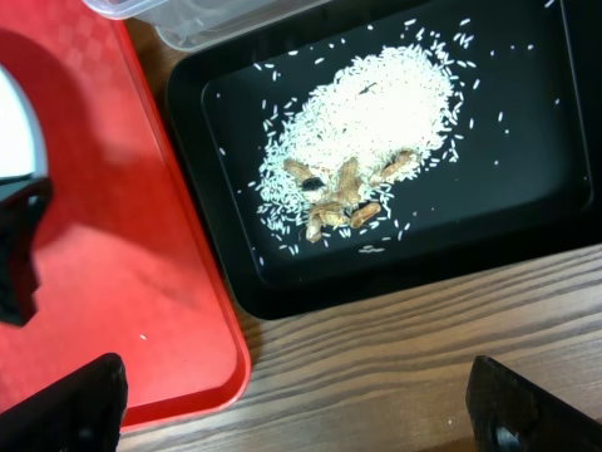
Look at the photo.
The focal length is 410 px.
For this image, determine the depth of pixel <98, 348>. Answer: 35.7 cm, roughly.
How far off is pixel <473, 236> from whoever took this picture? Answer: Estimated at 29.7 cm.
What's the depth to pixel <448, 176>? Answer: About 28.8 cm.
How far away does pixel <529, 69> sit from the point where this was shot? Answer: Close to 26.7 cm.
